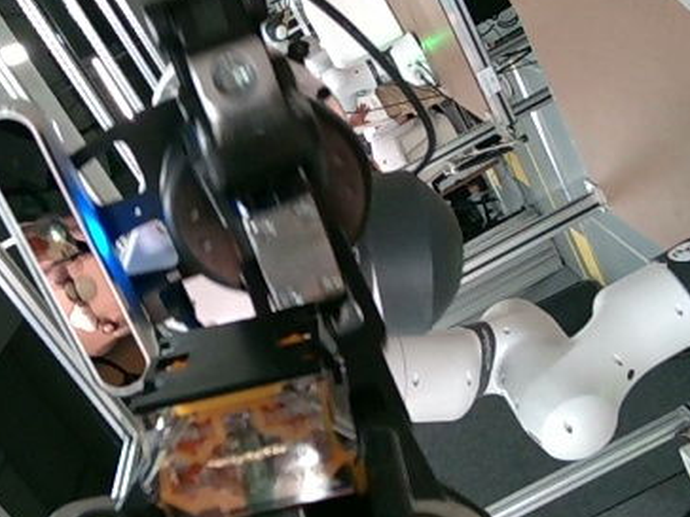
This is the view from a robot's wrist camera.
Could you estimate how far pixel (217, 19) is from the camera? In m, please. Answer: ~0.186 metres
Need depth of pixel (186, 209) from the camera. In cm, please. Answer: ~21.9 centimetres
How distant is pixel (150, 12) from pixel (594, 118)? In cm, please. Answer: ~128.7 centimetres
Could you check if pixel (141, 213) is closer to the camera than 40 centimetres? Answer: yes
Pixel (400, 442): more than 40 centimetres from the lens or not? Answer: no
